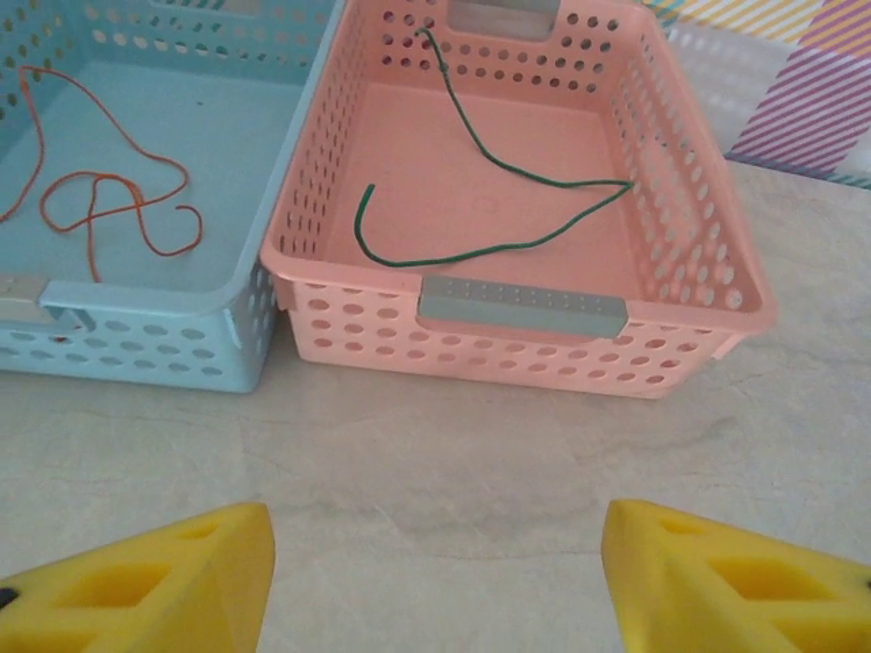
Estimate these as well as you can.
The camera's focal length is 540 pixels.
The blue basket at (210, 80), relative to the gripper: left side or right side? Left
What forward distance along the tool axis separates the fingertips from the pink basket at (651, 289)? 22.2 cm
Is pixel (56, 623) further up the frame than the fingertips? No
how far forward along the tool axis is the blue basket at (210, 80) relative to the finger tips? 37.3 cm
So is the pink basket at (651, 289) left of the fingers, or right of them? Right
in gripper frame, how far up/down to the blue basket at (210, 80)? Up by 6.3 cm
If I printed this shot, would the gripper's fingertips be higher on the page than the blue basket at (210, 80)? No
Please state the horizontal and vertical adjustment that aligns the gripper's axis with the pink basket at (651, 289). Right by 12.7 cm; down by 4.4 cm
